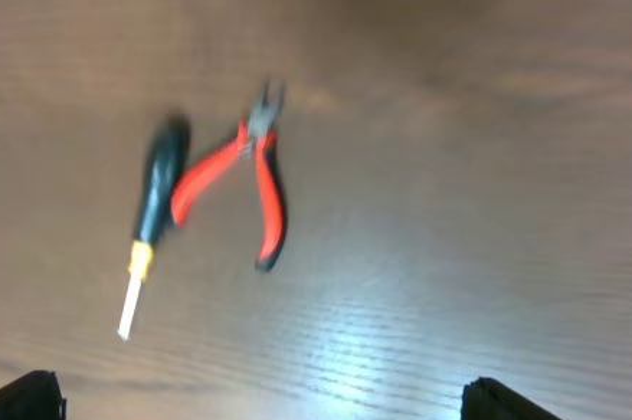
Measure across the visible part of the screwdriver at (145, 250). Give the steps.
Actual span: about 15.8 cm
Edges: (125, 340), (176, 117)
Span in the image = sqrt((176 - 125)^2 + (340 - 117)^2) = 229 px
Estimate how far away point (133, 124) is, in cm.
30.4
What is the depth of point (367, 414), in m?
0.289
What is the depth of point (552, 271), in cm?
24.9
